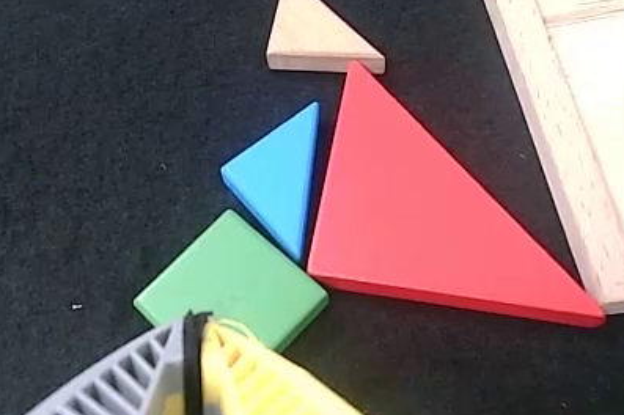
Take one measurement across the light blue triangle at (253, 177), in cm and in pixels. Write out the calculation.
Real span ≈ 2.5 cm
Endpoints: (220, 175), (314, 182)
Span in the image = √((314 - 220)² + (182 - 175)²) = 94 px
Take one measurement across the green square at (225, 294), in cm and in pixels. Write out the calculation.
Real span ≈ 3.5 cm
Endpoints: (182, 251), (282, 351)
Span in the image = √((282 - 182)² + (351 - 251)²) = 141 px
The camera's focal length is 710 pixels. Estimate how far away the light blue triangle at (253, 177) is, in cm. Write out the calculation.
Distance from the camera = focal length · real span / span in the image = 710 · 2.5 / 94 = 18.9 cm
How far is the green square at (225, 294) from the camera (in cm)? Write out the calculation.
Distance from the camera = focal length · real span / span in the image = 710 · 3.5 / 141 = 17.6 cm
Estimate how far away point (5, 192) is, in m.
0.205
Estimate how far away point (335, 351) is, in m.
0.166
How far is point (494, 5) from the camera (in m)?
0.194
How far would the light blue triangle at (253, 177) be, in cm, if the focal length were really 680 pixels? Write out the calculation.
Distance from the camera = focal length · real span / span in the image = 680 · 2.5 / 94 = 18.1 cm
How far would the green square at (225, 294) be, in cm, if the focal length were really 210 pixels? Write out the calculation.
Distance from the camera = focal length · real span / span in the image = 210 · 3.5 / 141 = 5.2 cm
